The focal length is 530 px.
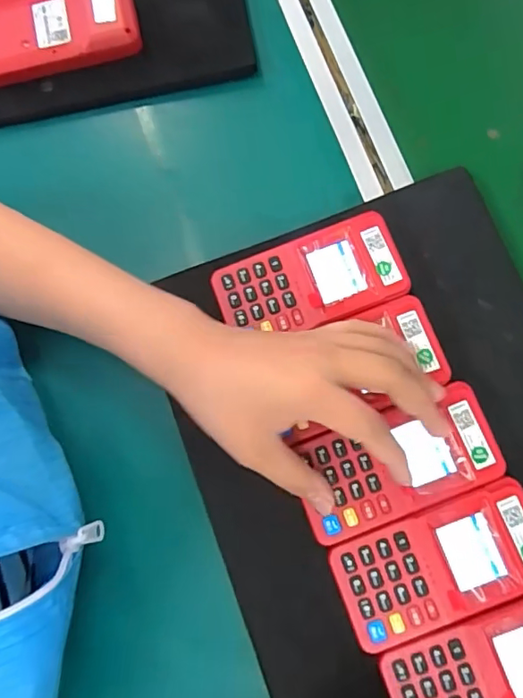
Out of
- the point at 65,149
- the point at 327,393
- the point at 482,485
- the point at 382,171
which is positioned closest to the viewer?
the point at 327,393

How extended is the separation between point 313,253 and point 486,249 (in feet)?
0.394

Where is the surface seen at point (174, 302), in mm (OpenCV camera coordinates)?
(-51, -28, 319)

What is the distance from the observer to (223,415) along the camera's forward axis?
297 mm

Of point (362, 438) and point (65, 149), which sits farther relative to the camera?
point (65, 149)

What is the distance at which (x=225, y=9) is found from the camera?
1.307 feet

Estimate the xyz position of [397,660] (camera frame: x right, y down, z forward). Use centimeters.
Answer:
(7.7, 17.4, 30.7)

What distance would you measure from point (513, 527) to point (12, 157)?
0.449 m

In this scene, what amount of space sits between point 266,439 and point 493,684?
0.602 feet

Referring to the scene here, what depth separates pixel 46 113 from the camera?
41.6 cm

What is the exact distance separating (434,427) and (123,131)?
13.03 inches

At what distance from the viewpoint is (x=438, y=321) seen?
0.360m

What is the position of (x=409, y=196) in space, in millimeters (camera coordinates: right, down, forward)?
(107, -109, 369)

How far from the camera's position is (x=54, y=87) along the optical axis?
0.407 meters

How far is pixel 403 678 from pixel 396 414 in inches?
5.69

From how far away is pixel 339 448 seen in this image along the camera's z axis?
32.7 centimetres

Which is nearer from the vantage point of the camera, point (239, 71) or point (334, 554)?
point (334, 554)

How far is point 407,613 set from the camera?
0.309m

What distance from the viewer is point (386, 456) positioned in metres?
0.282

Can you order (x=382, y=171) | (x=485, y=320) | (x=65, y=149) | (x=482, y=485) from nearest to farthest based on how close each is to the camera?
(x=482, y=485) < (x=485, y=320) < (x=382, y=171) < (x=65, y=149)

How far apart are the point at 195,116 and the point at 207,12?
79 millimetres

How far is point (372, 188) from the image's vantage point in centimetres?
37.5

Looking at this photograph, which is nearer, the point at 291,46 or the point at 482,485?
the point at 482,485
